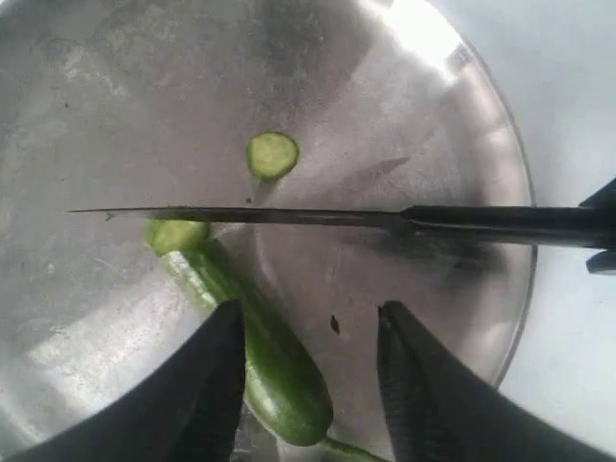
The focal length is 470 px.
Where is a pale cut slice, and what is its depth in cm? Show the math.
Location: (272, 153)
Edges: (246, 155), (298, 155)
Size in pixels = 298 - 246 = 52 px
Physical size ≈ 2.3 cm
Depth = focal length * physical size / size in pixels = 470 * 2.3 / 52 = 20.8 cm
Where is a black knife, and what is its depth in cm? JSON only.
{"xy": [261, 216], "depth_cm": 20.9}
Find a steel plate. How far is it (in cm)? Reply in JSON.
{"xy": [452, 106], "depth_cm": 22.9}
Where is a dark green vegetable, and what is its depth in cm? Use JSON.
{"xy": [274, 361], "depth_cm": 17.3}
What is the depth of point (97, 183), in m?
0.200
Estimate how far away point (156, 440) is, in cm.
6.3
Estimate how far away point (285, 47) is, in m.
0.226
